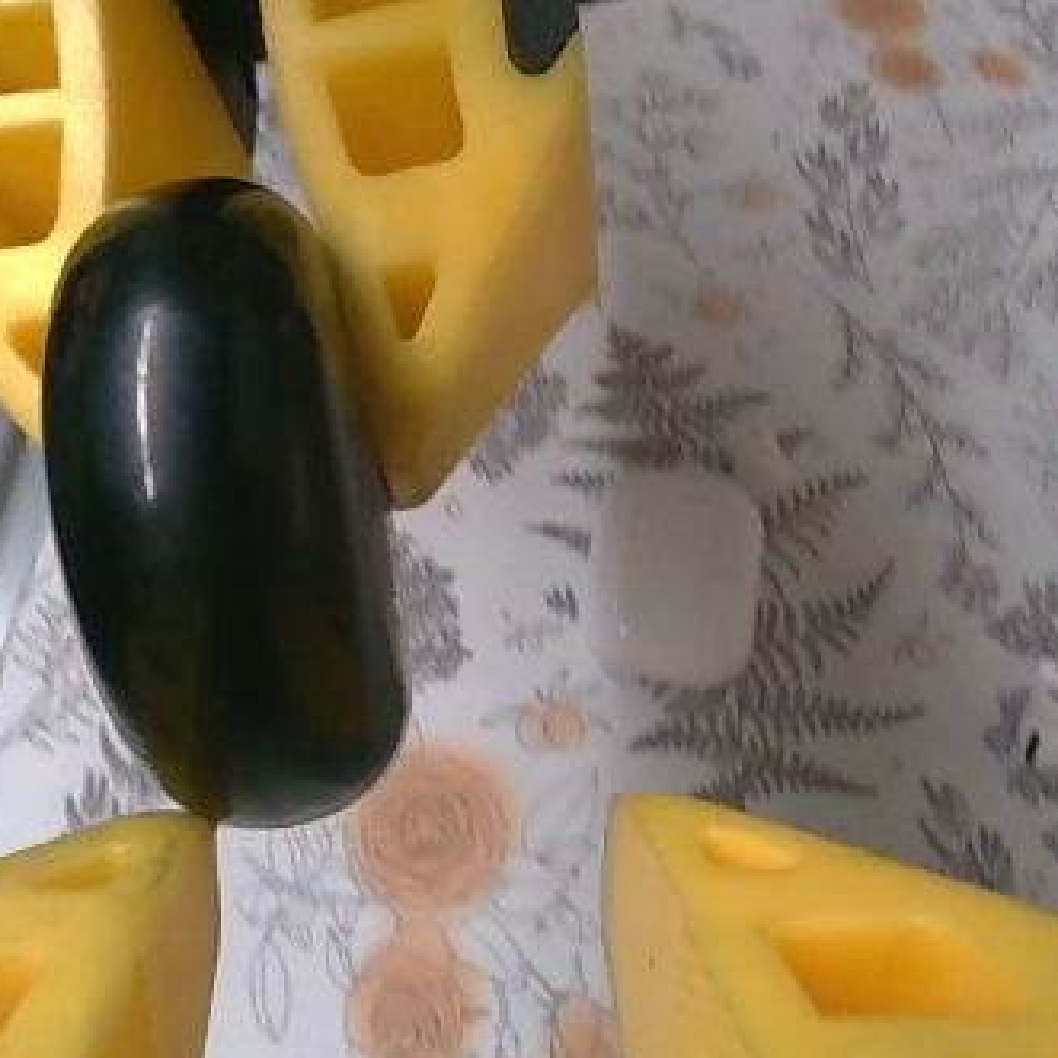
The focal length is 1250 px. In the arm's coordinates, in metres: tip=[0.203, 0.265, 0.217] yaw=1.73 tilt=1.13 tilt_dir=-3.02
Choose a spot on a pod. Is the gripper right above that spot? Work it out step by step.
Pod: pixel (228, 497)
Spot straight below the gripper: (412, 858)
Gap right in the image: about -0.013 m
Gap up in the image: about 0.013 m
Image right, in the arm's axes = (cos(yaw), sin(yaw)) = (cos(1.73), sin(1.73)) = (-0.159, 0.987)
Image up, in the arm's axes = (-sin(yaw), cos(yaw)) = (-0.987, -0.159)
Move = gap right * image right + gap up * image up = -0.013 * (-0.159, 0.987) + 0.013 * (-0.987, -0.159) = (-0.011, -0.015) m
Target = tip + move = (0.203, 0.265) + (-0.011, -0.015) = (0.192, 0.250) m
Length of the move = sqrt((-0.011)^2 + (-0.015)^2) = 0.019 m
Lined up (within 0.02 m)? 0.019 < 0.02, so yes
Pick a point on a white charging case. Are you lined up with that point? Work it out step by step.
White charging case: pixel (676, 576)
Spot straight below the gripper: (412, 858)
Gap right in the image: about 0.086 m
Gap up in the image: about 0.135 m
Image right, in the arm's axes = (cos(yaw), sin(yaw)) = (cos(1.73), sin(1.73)) = (-0.159, 0.987)
Image up, in the arm's axes = (-sin(yaw), cos(yaw)) = (-0.987, -0.159)
Move = gap right * image right + gap up * image up = 0.086 * (-0.159, 0.987) + 0.135 * (-0.987, -0.159) = (-0.147, 0.063) m
Target = tip + move = (0.203, 0.265) + (-0.147, 0.063) = (0.056, 0.328) m
Length of the move = sqrt((-0.147)^2 + 0.063^2) = 0.160 m
Lined up (within 0.02 m)? 0.160 >= 0.02, so no
